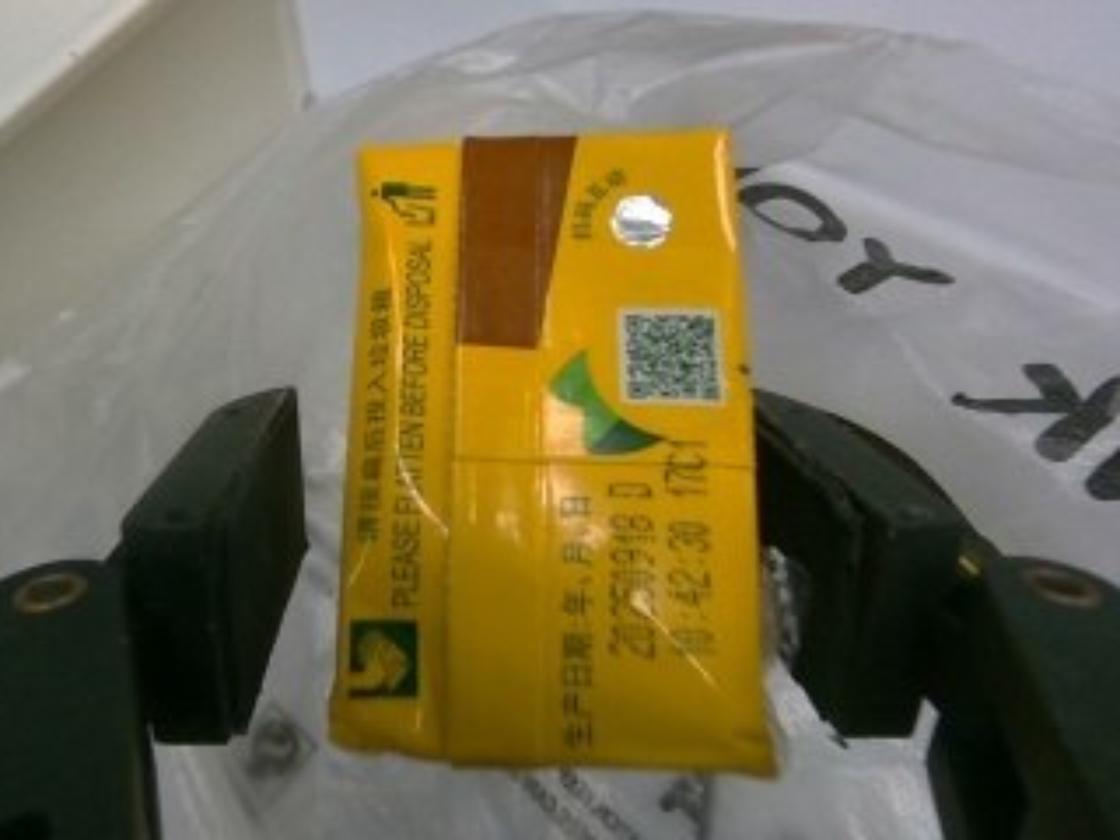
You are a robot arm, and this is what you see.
**Question:** How wide is the yellow drink carton where the fingers would close on it in centimeters?
**Answer:** I'd estimate 3.9 centimetres.

**Question:** What is the true length of the yellow drink carton, not its size in pixels in centimeters?
**Answer:** It comes to about 6.2 centimetres.

